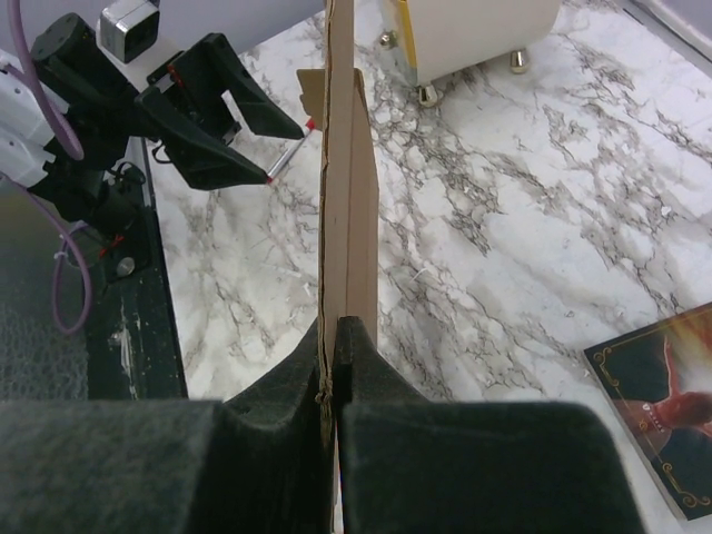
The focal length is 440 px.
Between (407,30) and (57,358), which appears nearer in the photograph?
(407,30)

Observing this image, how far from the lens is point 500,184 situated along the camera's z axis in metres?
0.512

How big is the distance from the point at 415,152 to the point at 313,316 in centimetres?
24.7

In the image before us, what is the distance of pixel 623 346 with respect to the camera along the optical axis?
1.302 ft

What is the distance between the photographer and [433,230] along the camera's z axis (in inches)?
20.07

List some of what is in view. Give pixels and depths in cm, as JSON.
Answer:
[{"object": "dark book", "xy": [668, 412], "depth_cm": 36.4}]

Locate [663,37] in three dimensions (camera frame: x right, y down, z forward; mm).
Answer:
(380, -288, 539)

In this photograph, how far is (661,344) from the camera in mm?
389

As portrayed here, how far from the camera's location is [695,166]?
1.502 feet

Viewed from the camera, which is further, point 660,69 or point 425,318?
point 660,69

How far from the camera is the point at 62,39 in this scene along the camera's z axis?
38.0 centimetres

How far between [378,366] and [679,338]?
0.407m

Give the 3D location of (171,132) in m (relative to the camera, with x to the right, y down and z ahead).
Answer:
(-0.160, -0.117, 0.375)

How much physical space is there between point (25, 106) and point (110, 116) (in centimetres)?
7.8

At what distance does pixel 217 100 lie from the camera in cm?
43.4

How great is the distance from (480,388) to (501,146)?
293 millimetres

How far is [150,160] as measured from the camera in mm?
706

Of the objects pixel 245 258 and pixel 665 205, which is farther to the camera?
pixel 245 258
